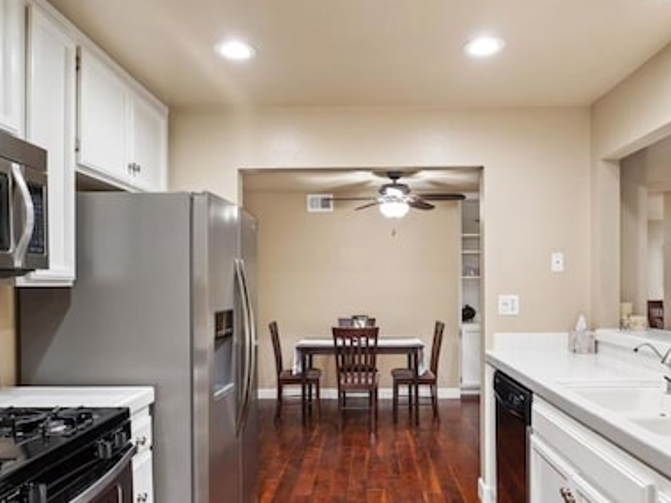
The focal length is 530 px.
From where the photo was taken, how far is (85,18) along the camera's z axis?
2256 millimetres

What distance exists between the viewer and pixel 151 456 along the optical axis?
2.14 metres

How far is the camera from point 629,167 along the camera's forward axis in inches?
124

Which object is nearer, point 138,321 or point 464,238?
point 138,321

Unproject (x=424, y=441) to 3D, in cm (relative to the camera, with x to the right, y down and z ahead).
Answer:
(74, 158, 430)

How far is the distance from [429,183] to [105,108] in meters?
3.65

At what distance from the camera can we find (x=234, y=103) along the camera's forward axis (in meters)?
3.17

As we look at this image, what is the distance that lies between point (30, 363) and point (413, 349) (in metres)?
3.49

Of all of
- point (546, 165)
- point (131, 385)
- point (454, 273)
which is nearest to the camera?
point (131, 385)

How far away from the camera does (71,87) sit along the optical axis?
2234mm

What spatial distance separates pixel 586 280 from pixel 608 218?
1.24 ft

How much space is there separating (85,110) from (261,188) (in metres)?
3.68

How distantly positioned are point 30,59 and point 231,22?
75 centimetres

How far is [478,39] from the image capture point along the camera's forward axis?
2.34 m

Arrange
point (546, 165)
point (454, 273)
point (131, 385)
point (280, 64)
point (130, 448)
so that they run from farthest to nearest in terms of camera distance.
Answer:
point (454, 273) > point (546, 165) > point (280, 64) > point (131, 385) > point (130, 448)

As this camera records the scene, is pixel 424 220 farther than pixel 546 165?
Yes

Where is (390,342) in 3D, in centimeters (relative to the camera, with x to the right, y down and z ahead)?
(56, 93, 532)

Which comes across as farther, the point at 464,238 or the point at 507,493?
the point at 464,238

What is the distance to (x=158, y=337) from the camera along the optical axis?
7.24 ft

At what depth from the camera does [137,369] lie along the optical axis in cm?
221

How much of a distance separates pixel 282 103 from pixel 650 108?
1.92 metres

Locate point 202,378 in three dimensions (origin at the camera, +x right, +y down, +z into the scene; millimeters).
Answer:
(-544, 527, 2201)

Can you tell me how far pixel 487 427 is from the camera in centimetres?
303
